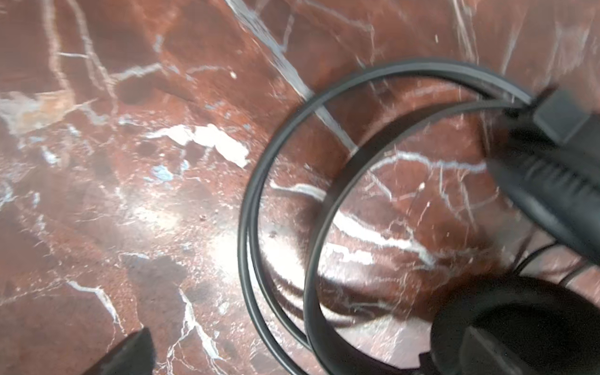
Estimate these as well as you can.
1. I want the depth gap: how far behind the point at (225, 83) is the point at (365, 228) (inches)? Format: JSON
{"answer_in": 1.5}
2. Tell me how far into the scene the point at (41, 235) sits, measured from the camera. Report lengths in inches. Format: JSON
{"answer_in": 7.3}
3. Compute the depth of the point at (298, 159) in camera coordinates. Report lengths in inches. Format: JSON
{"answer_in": 7.5}
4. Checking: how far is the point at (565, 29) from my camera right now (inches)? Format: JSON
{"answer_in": 7.4}
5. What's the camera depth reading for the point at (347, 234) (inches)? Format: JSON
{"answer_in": 8.2}
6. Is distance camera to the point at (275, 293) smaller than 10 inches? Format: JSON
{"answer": true}
